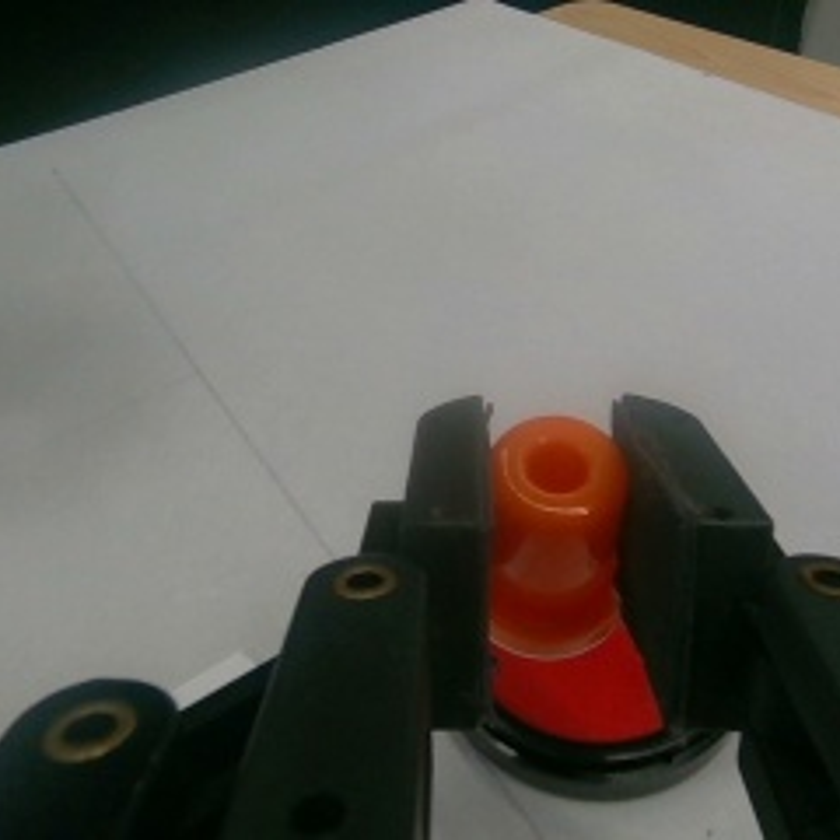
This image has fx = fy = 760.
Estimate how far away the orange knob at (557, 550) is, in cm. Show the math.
Actual size ≈ 3.1 cm
Endpoints: (555, 656), (561, 419)
Apparent size = √((561 − 555)² + (656 − 419)²) = 237 px
Depth = focal length × actual size / apparent size = 760 × 3.1 / 237 = 9.9 cm
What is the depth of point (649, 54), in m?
0.412
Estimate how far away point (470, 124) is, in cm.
36.5
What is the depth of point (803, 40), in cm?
159.4
